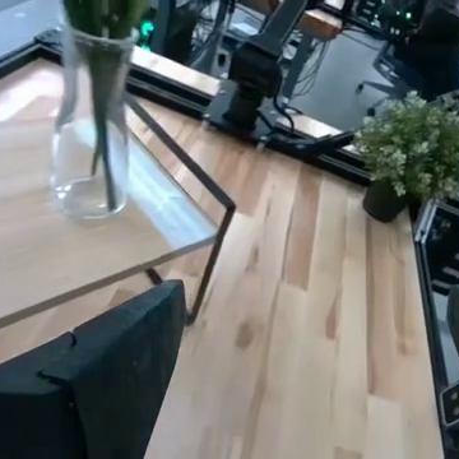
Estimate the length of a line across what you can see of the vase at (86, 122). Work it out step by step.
Actual span ≈ 4.6 cm
Edge pixels: (56, 121), (126, 125)
Span in pixels = √((126 − 56)² + (125 − 121)²) = 70 px
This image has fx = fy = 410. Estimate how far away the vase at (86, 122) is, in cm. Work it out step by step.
Distance from the camera = focal length × actual span ÷ span in pixels = 410 × 4.6 ÷ 70 = 26.9 cm
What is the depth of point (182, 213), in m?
0.365
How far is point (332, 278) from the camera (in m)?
0.592
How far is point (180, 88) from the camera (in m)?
0.773
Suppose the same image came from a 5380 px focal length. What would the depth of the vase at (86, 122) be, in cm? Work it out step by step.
Distance from the camera = focal length × actual span ÷ span in pixels = 5380 × 4.6 ÷ 70 = 353.5 cm
